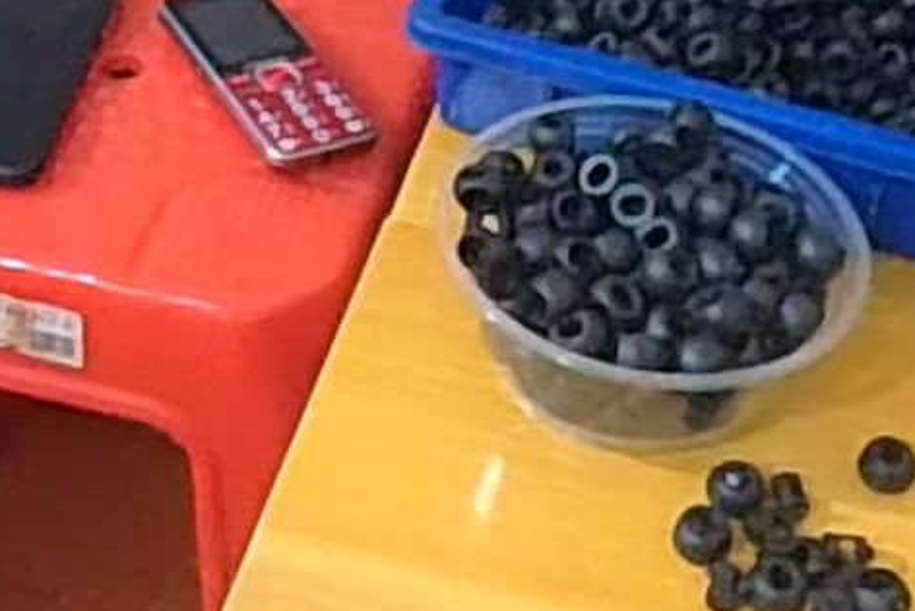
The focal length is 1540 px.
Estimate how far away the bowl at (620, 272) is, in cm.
50.9
